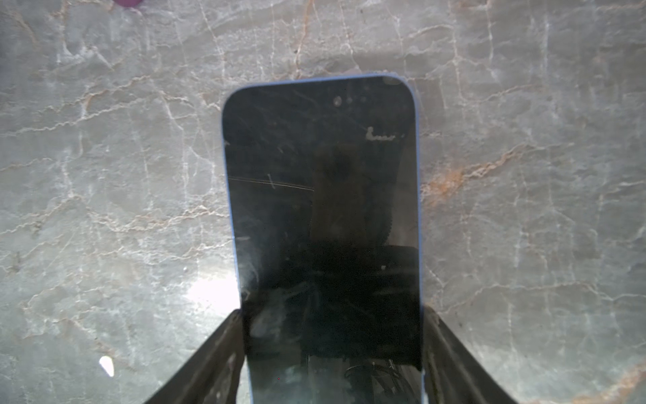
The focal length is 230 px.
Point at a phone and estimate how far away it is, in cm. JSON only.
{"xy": [321, 139], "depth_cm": 8.0}
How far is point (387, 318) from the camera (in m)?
0.085
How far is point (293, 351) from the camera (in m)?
0.087
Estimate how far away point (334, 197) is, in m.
0.082
